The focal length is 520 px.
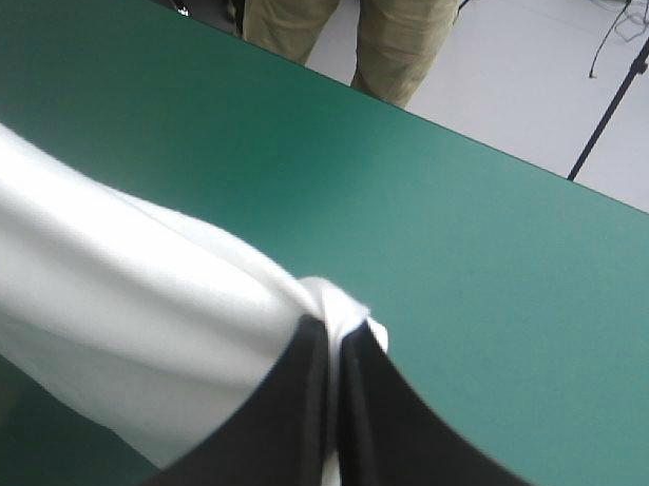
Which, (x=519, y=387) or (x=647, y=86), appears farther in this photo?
(x=647, y=86)

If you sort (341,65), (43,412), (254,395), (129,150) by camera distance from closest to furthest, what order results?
1. (254,395)
2. (43,412)
3. (129,150)
4. (341,65)

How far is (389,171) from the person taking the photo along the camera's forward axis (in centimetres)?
60.4

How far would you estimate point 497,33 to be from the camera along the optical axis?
196.4 centimetres

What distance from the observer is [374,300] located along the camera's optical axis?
51.8 cm

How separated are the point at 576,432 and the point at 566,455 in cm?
2.5

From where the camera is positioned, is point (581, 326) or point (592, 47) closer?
point (581, 326)

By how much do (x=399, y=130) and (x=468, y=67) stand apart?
1369 millimetres

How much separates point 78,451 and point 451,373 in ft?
1.049

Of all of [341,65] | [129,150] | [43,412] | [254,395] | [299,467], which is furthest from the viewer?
[341,65]

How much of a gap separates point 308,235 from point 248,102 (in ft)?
0.651

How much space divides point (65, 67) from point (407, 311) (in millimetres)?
487

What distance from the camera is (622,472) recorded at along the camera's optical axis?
1.536 ft

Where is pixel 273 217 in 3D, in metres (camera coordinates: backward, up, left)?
(-0.551, 0.027, 0.054)

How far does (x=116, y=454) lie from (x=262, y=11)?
0.837 metres

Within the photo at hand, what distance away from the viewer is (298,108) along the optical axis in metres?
0.635

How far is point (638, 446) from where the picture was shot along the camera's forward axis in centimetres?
48.1

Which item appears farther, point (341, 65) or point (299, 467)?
point (341, 65)

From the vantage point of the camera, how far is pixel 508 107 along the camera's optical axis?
1.768m

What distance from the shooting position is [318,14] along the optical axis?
0.979 meters

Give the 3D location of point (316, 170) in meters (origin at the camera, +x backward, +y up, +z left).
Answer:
(-0.590, 0.083, 0.010)

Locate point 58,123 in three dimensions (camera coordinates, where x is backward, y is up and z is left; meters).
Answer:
(-0.575, 0.132, 0.293)

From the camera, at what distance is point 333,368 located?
10.3 centimetres
